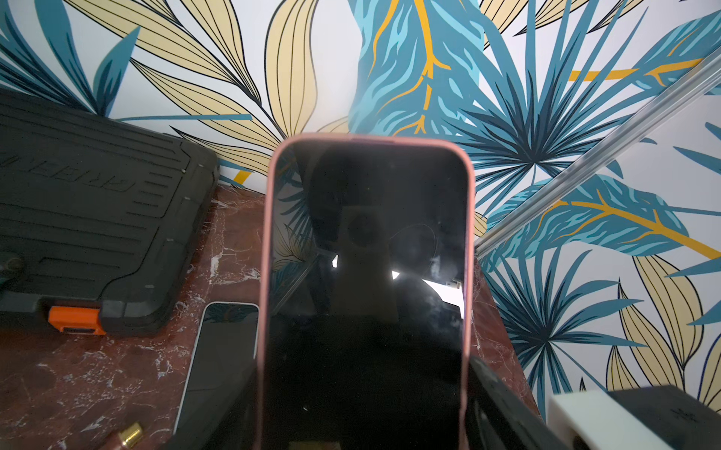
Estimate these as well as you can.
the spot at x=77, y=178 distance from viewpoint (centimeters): 31
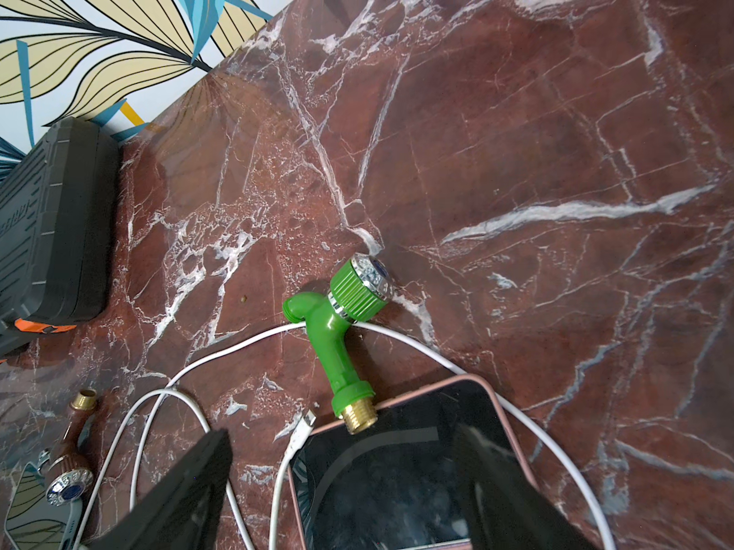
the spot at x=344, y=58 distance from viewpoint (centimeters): 29
